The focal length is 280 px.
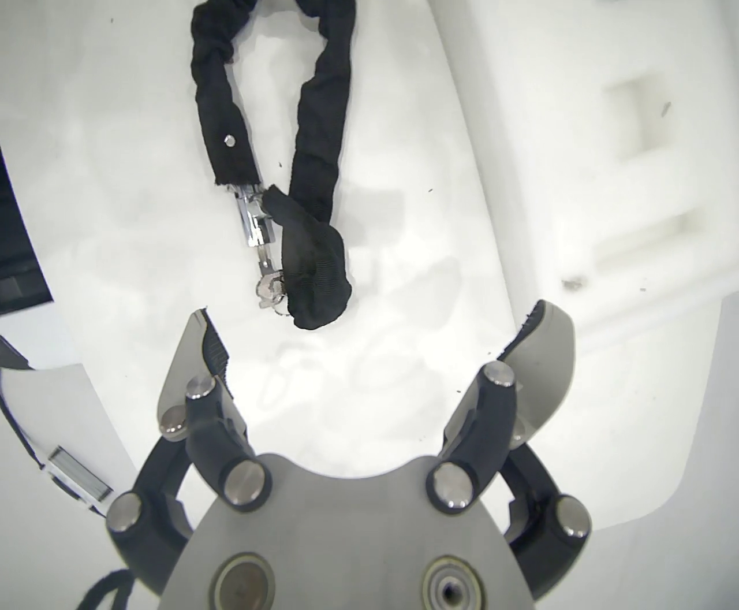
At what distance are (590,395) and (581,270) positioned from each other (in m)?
0.144

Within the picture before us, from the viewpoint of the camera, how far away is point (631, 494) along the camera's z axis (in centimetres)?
28.0

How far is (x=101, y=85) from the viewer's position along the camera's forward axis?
187mm

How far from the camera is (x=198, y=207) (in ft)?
0.686

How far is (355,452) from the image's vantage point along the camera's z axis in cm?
26.6

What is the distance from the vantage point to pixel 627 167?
0.170 meters

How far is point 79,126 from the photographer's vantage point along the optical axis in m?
0.195

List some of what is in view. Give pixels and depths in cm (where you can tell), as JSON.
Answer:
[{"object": "black fabric sleeve", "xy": [324, 104], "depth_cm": 17.5}, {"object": "ring", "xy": [268, 287]}]

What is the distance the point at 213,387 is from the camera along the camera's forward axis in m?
0.080

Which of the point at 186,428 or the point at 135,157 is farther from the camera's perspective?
the point at 135,157

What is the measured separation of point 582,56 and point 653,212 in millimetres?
115

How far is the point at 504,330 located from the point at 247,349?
0.729ft

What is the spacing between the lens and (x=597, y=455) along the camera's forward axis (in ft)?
0.869

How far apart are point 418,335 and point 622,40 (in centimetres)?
24.5

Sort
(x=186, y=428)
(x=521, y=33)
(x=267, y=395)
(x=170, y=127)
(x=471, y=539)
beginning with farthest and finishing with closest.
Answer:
(x=267, y=395)
(x=170, y=127)
(x=521, y=33)
(x=186, y=428)
(x=471, y=539)

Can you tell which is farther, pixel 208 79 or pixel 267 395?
pixel 267 395

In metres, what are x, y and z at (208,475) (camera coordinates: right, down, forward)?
(-0.034, 0.042, 0.061)

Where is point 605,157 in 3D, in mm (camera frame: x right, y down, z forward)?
(164, -89, 169)
